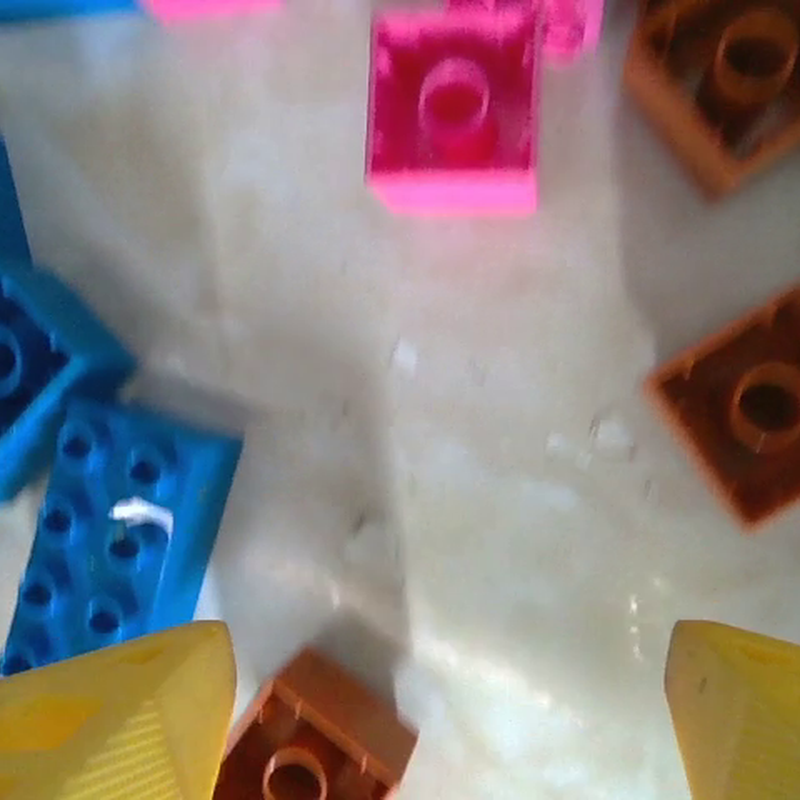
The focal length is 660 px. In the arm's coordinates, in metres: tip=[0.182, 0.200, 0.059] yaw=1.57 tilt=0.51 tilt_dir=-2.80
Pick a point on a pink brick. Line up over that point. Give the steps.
Pink brick: pixel (452, 75)
Where the gripper would land: (491, 577)
Error right in the image ≈ -0.004 m
Error up in the image ≈ 0.097 m
Image right, in the arm's axes = (cos(yaw), sin(yaw)) = (cos(1.57), sin(1.57)) = (0.001, 1.000)
Image up, in the arm's axes = (-sin(yaw), cos(yaw)) = (-1.000, 0.001)
Move = error right × image right + error up × image up = -0.004 × (0.001, 1.000) + 0.097 × (-1.000, 0.001) = (-0.097, -0.004) m
Goal = tip + move = (0.182, 0.200) + (-0.097, -0.004) = (0.085, 0.196) m
Distance to move = √((-0.097)² + (-0.004)²) = 0.097 m
Lined up before moving (within 0.02 m)? 0.097 ≥ 0.02, so no
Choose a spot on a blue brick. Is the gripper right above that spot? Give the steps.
Blue brick: pixel (107, 582)
Where the gripper would land: (491, 577)
Error right in the image ≈ -0.077 m
Error up in the image ≈ 0.001 m
Image right, in the arm's axes = (cos(yaw), sin(yaw)) = (cos(1.57), sin(1.57)) = (0.001, 1.000)
Image up, in the arm's axes = (-sin(yaw), cos(yaw)) = (-1.000, 0.001)
Move = error right × image right + error up × image up = -0.077 × (0.001, 1.000) + 0.001 × (-1.000, 0.001) = (-0.001, -0.077) m
Goal = tip + move = (0.182, 0.200) + (-0.001, -0.077) = (0.181, 0.123) m
Distance to move = √((-0.001)² + (-0.077)²) = 0.077 m
Lined up (within 0.02 m)? 0.077 ≥ 0.02, so no
